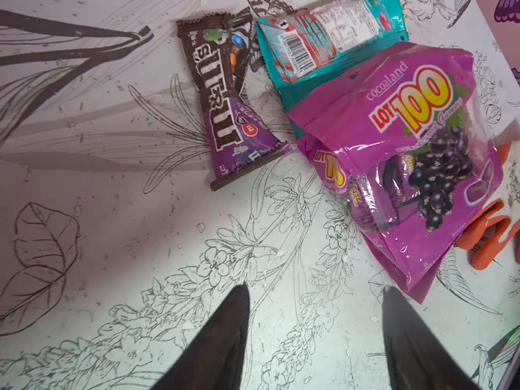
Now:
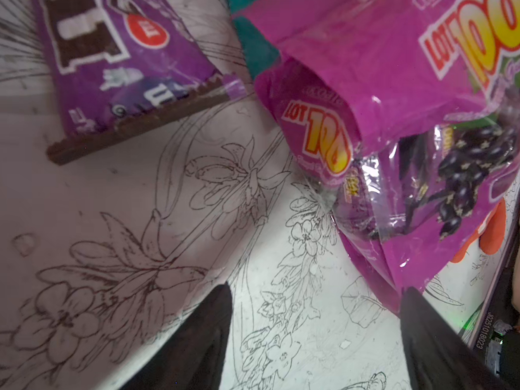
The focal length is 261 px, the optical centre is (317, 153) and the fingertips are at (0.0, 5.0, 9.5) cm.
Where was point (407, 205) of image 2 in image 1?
[395, 207]
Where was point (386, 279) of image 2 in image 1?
[394, 263]
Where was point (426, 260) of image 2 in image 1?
[422, 249]
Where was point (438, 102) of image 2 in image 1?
[382, 145]
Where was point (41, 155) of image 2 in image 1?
[206, 187]
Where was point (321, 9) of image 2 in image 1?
[325, 104]
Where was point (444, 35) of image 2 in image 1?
[387, 109]
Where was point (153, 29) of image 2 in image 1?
[251, 128]
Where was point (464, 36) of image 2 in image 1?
[404, 106]
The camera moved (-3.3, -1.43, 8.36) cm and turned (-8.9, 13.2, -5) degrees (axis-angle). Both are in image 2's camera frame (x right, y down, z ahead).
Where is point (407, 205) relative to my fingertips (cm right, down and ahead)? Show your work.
Match in image 1: (395, 207)
Lens distortion: small
With the camera's turn undone = (395, 207) rotated by (8.9, -13.2, 5) degrees = (329, 168)
Disparity in x = 329 − 407 = -78 px
Pixels from centre = 329 − 317 = 12 px
Depth = (focal length × move right − pixels from centre × move ahead) / disparity = (261 × (-3.3) − 12 × 8.36) / (-78) = (-861.3 − 100.32) / (-78) = -961.62 / (-78) = 12.3 cm
Right of the camera ≈ 4.3 cm
Down from the camera ≈ 2.3 cm
Offset = (right, down, depth) − fingertips = (4.3, 2.3, 12.3) − (0.0, 5.0, 9.5) = (4.3, -2.7, 2.8) cm
Would the fingertips close on that exact spot? no
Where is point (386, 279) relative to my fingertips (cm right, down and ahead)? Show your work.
Match in image 1: (394, 263)
Lens distortion: small
With the camera's turn undone = (394, 263) rotated by (8.9, -13.2, 5) degrees = (322, 218)
Disparity in x = 322 − 386 = -64 px
Pixels from centre = 322 − 317 = 5 px
Depth = (focal length × move right − pixels from centre × move ahead) / disparity = (261 × (-3.3) − 5 × 8.36) / (-64) = (-861.3 − 41.8) / (-64) = -903.1 / (-64) = 14.1 cm
Right of the camera ≈ 3.8 cm
Down from the camera ≈ 6.4 cm
Offset = (right, down, depth) − fingertips = (3.8, 6.4, 14.1) − (0.0, 5.0, 9.5) = (3.8, 1.4, 4.6) cm
Would the fingertips close on that exact spot? no
